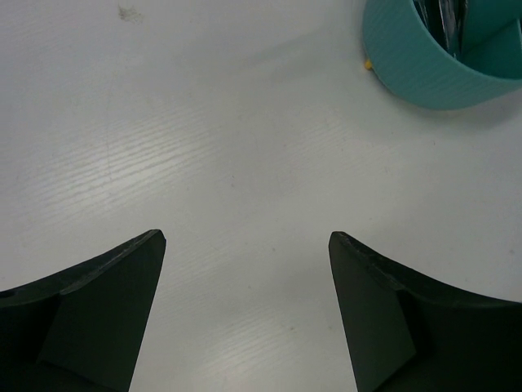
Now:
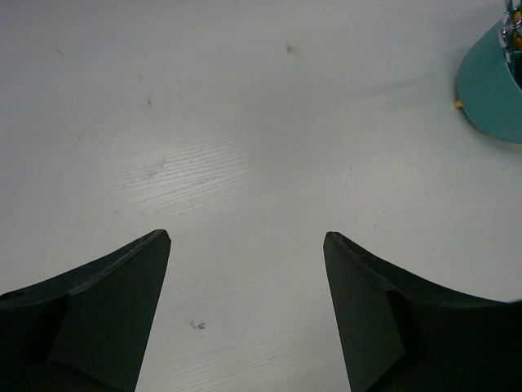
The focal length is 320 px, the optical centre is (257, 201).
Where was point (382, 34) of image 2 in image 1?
out of view
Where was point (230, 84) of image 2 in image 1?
[45, 78]
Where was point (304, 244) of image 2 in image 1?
[184, 287]
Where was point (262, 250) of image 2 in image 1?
hidden
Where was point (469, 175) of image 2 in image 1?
[391, 159]
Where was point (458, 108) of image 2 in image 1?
[369, 69]
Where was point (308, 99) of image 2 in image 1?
[162, 84]
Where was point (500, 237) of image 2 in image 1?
[434, 232]
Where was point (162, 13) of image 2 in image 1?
out of view
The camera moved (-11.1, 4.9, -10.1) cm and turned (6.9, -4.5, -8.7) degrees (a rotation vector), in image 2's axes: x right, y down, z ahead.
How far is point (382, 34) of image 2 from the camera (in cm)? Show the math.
Match in image 1: out of view, so can't triangulate
Depth ≈ 41.2 cm
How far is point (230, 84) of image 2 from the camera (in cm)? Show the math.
Match in image 1: (45, 78)
Lens distortion: small
With the camera's turn undone = (45, 78) rotated by (-6.9, 4.5, 8.7) degrees = (103, 99)
Parallax in x = 103 - 230 = -127 px
Pixels from centre = 103 - 257 = -154 px
Depth = (focal length * move right - pixels from centre * move ahead) / parallax = (320 * (-11.1) - (-154) * (-10.1)) / (-127) = (-3552 - 1555.4) / (-127) = -5107.4 / (-127) = 40.2 cm
